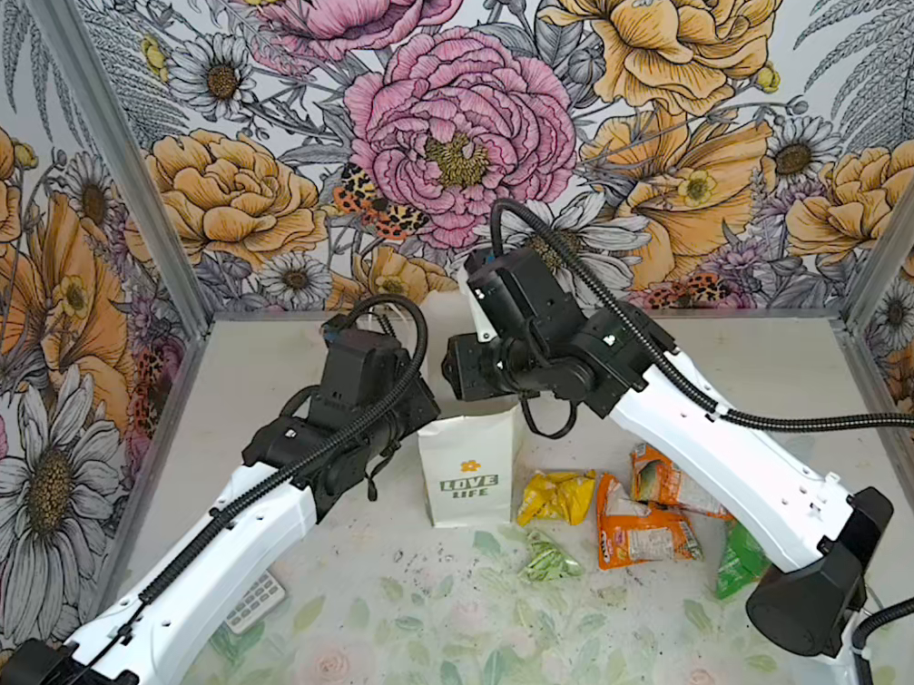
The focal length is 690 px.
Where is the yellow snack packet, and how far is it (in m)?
(568, 496), 0.907 m
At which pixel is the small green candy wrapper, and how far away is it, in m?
(546, 563), 0.896 m
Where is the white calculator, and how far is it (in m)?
(267, 592), 0.896 m
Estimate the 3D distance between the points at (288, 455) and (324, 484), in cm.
3.7
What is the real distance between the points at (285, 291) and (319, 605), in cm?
58.9
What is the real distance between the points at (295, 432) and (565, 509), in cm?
43.4
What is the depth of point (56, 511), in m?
0.877
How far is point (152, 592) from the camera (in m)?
0.447
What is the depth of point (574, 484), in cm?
90.8
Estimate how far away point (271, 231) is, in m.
1.145
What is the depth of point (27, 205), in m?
0.826
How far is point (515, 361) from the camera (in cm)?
61.4
